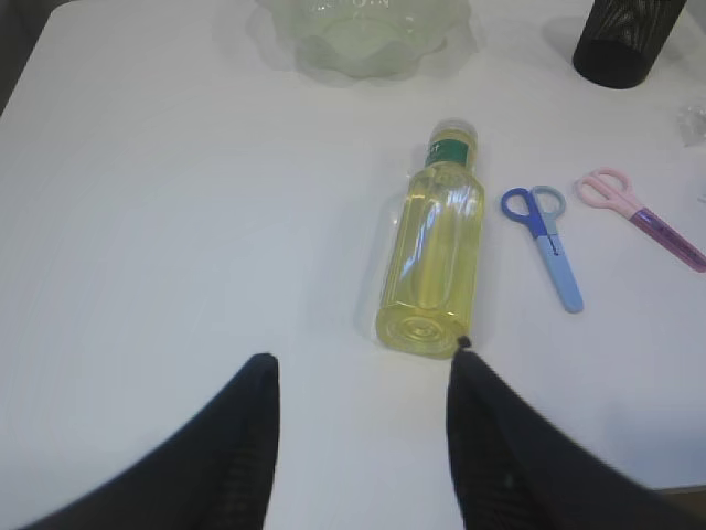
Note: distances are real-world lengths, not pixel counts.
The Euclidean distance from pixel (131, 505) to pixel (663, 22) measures 0.60 m.
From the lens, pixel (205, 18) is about 0.64 m away.
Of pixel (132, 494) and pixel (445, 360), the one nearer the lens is pixel (132, 494).
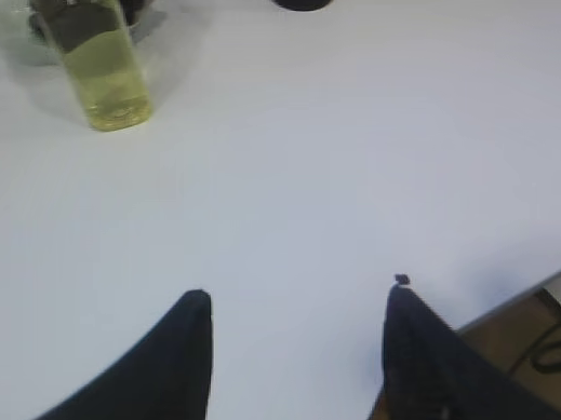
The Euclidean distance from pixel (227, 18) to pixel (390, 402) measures 0.56 m.
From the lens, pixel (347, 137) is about 0.48 m away.
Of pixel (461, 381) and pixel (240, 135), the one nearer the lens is pixel (461, 381).
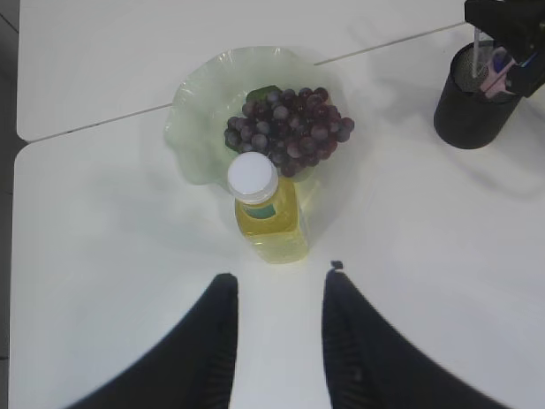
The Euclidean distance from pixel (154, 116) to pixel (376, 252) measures 0.37 m.
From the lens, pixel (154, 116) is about 0.64 m away.
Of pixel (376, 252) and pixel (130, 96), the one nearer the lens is pixel (376, 252).
